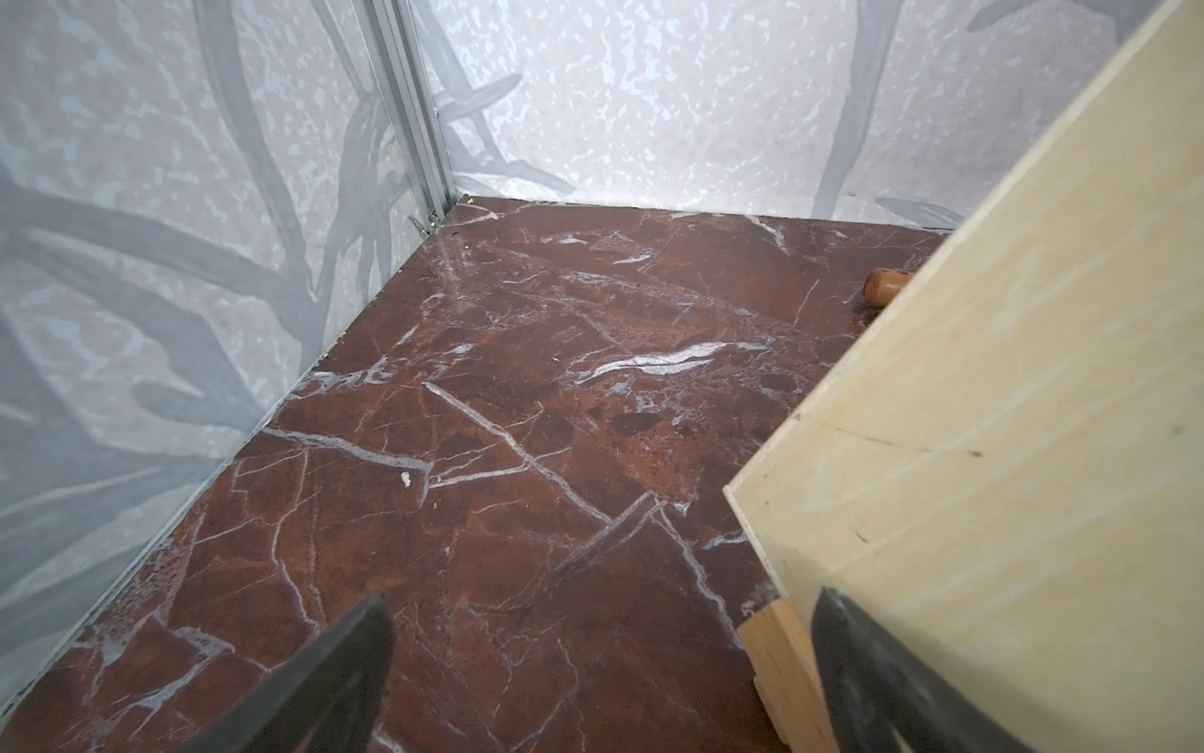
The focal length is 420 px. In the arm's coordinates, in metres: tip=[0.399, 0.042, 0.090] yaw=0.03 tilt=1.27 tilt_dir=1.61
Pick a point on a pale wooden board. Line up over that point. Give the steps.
Pale wooden board: pixel (976, 482)
Going straight down, the gripper lands at: (604, 697)
Error right in the image ≈ 0.075 m
Error up in the image ≈ 0.013 m
Image right, in the arm's axes = (cos(yaw), sin(yaw)) = (cos(0.03), sin(0.03)) = (1.000, 0.030)
Image up, in the arm's axes = (-sin(yaw), cos(yaw)) = (-0.030, 1.000)
Move = error right * image right + error up * image up = 0.075 * (1.000, 0.030) + 0.013 * (-0.030, 1.000) = (0.075, 0.015) m
Target = tip + move = (0.399, 0.042) + (0.075, 0.015) = (0.474, 0.057) m
Distance to move = sqrt(0.075^2 + 0.015^2) = 0.076 m
Lined up to begin with (within 0.02 m)? 0.076 >= 0.02, so no
